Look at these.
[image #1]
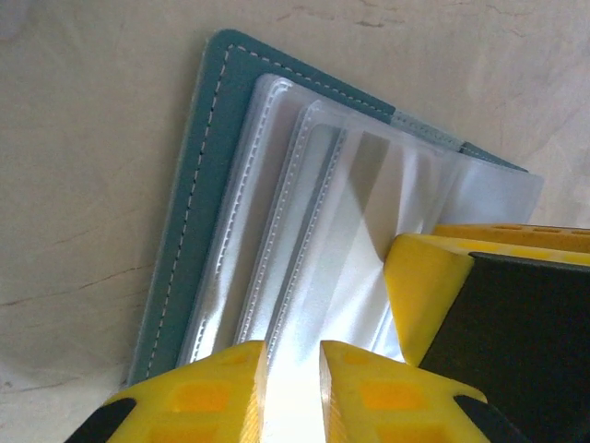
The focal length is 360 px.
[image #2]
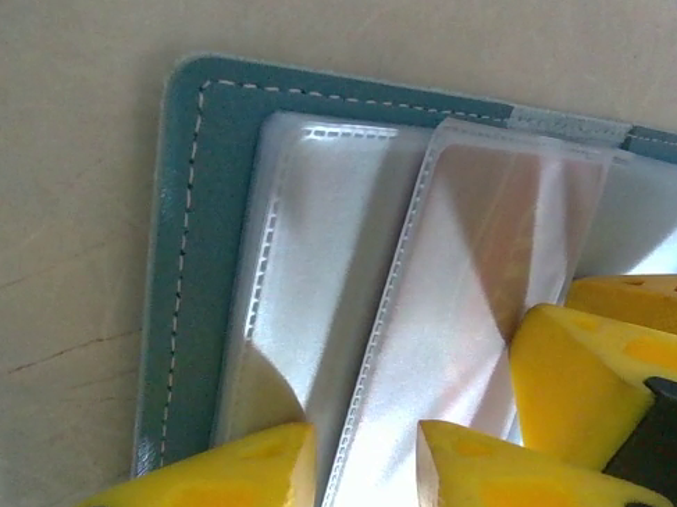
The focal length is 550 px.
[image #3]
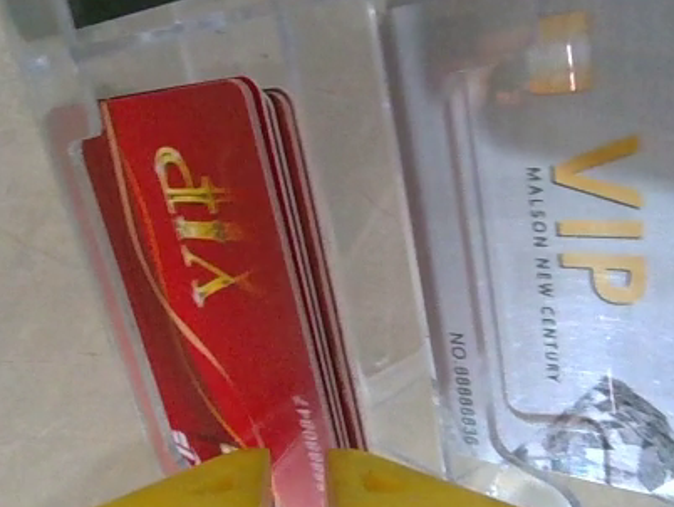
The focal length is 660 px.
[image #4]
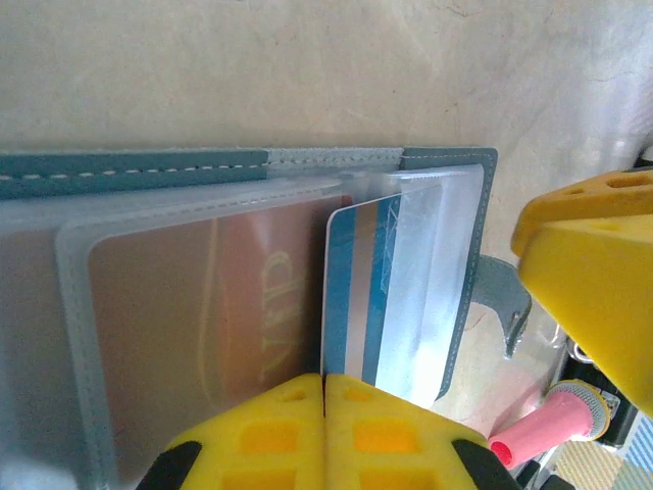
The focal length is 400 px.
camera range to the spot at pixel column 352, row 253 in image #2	8 cm
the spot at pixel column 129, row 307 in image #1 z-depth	8 cm
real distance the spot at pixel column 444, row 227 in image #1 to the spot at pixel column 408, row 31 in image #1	7 cm
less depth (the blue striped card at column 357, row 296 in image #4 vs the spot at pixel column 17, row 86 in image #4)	The spot at pixel column 17, row 86 in image #4
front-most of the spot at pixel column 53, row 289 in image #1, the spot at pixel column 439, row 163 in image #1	The spot at pixel column 53, row 289 in image #1
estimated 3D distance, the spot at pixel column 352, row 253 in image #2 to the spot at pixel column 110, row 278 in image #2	3 cm
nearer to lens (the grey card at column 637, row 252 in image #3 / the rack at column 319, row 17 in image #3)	The grey card
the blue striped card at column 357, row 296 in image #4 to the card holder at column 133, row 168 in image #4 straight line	6 cm
